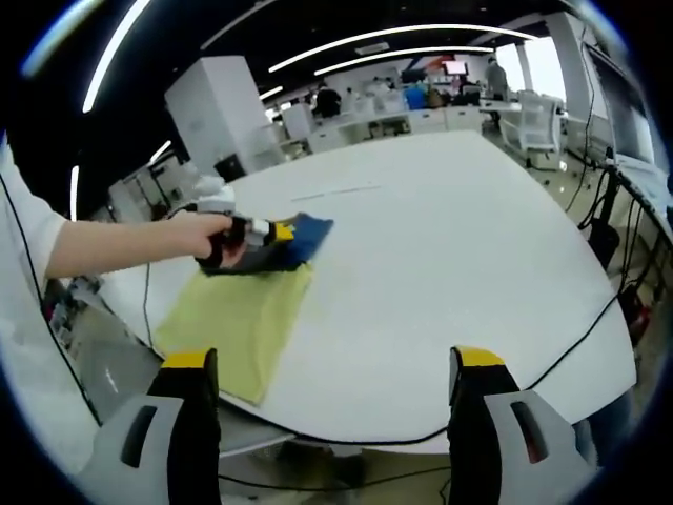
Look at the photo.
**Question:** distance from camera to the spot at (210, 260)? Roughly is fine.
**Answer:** 31cm.

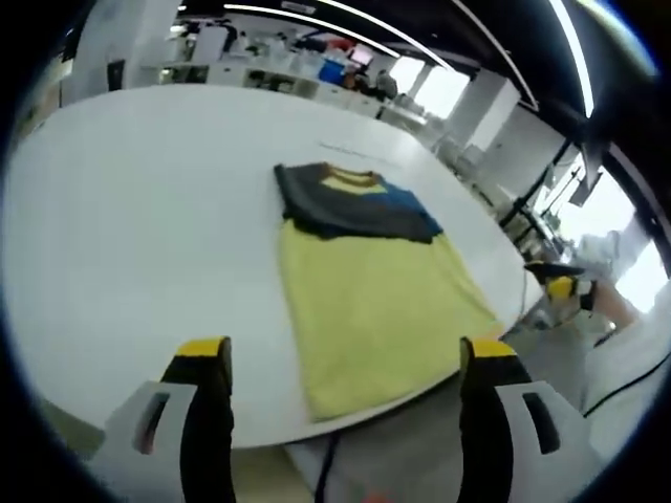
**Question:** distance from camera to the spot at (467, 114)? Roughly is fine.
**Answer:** 338cm.

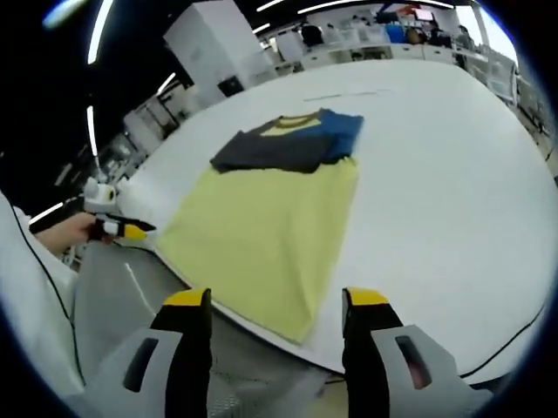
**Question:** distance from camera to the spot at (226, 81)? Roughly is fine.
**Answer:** 207cm.

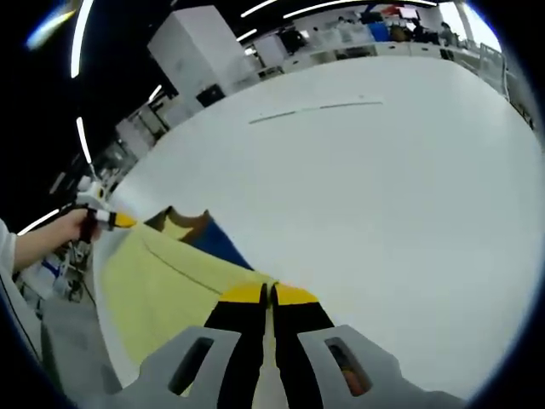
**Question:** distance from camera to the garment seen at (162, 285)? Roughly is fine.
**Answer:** 16cm.

